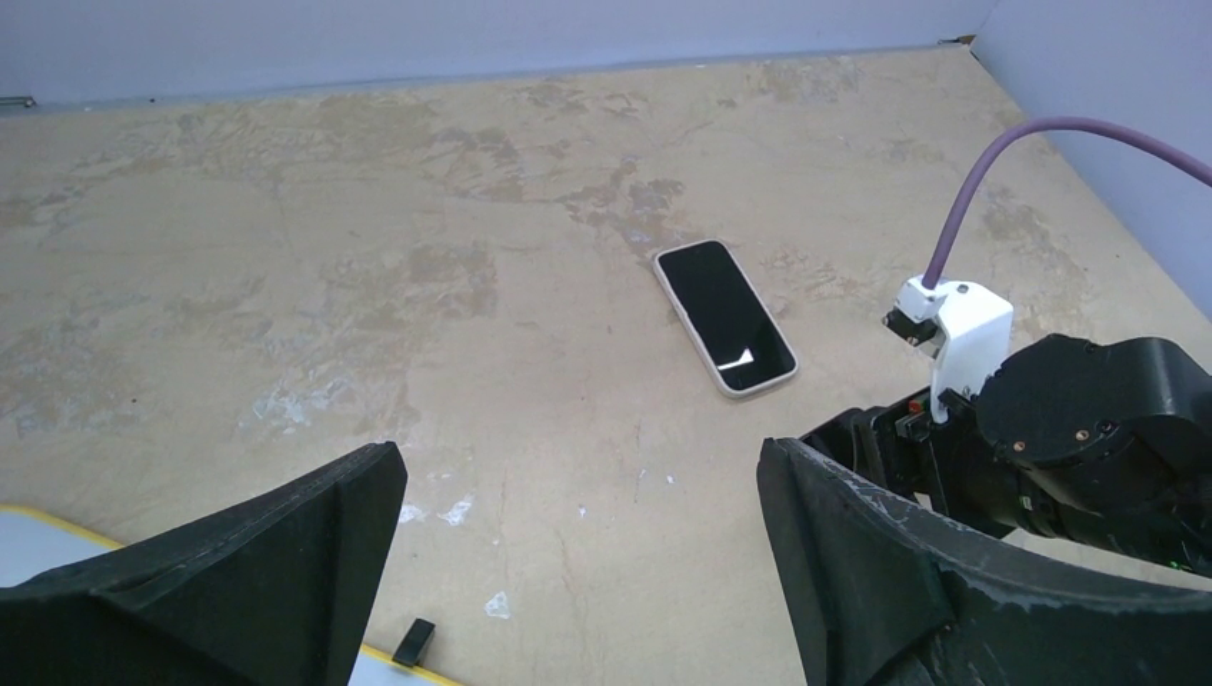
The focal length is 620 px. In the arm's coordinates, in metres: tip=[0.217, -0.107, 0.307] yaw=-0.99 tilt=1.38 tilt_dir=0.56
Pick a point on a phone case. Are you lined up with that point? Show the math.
Phone case: pixel (705, 356)
Going straight down, the gripper lands at: (539, 623)
Error right in the image ≈ 0.124 m
Error up in the image ≈ 0.207 m
Image right, in the arm's axes = (cos(yaw), sin(yaw)) = (cos(-0.99), sin(-0.99)) = (0.549, -0.836)
Image up, in the arm's axes = (-sin(yaw), cos(yaw)) = (0.836, 0.549)
Move = error right * image right + error up * image up = 0.124 * (0.549, -0.836) + 0.207 * (0.836, 0.549) = (0.241, 0.010) m
Target = tip + move = (0.217, -0.107) + (0.241, 0.010) = (0.458, -0.097) m
Length of the move = sqrt(0.241^2 + 0.010^2) = 0.241 m
Lined up (within 0.02 m)? 0.241 >= 0.02, so no
